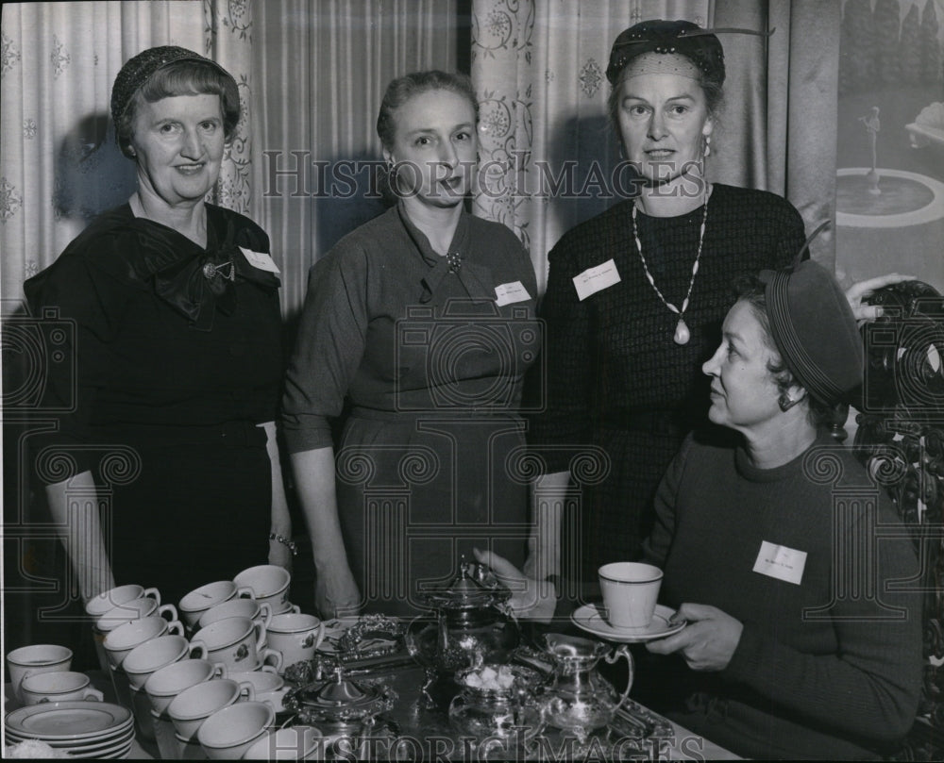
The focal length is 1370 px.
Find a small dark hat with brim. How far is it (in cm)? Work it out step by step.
Pixel: (815, 330)
Edge pixels: (790, 272), (843, 398)
Apparent size = √((843 - 790)² + (398 - 272)²) = 137 px
Physical size ≈ 18.8 cm
Depth = focal length × physical size / apparent size = 1370 × 18.8 / 137 = 188.0 cm
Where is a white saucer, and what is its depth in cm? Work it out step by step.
Pixel: (625, 635)
Edge pixels: (570, 618), (684, 626)
Apparent size = √((684 - 570)² + (626 - 618)²) = 114 px
Physical size ≈ 15.0 cm
Depth = focal length × physical size / apparent size = 1370 × 15.0 / 114 = 180.3 cm
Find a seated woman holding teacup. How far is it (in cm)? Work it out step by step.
Pixel: (780, 549)
Edge pixels: (768, 273), (791, 756)
Apparent size = √((791 - 768)² + (756 - 273)²) = 484 px
Physical size ≈ 66.5 cm
Depth = focal length × physical size / apparent size = 1370 × 66.5 / 484 = 188.2 cm
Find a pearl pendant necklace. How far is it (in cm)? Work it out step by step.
Pixel: (682, 324)
Edge pixels: (678, 343), (706, 187)
Apparent size = √((706 - 678)² + (343 - 187)²) = 158 px
Physical size ≈ 24.7 cm
Depth = focal length × physical size / apparent size = 1370 × 24.7 / 158 = 214.2 cm
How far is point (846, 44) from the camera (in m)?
2.261
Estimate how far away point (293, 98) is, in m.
2.396
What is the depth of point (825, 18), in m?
2.265
